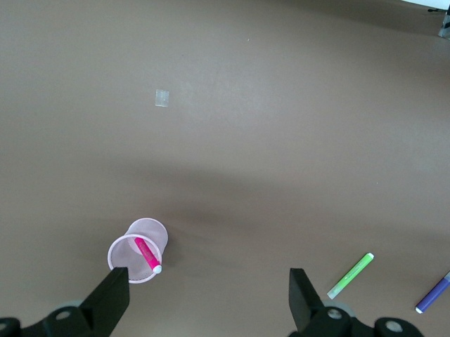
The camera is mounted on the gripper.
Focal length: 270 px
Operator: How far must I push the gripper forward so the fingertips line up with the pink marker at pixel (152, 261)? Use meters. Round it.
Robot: 0.29 meters.
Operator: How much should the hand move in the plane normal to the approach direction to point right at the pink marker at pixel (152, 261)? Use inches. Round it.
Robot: Left by 5 inches, down by 5 inches.
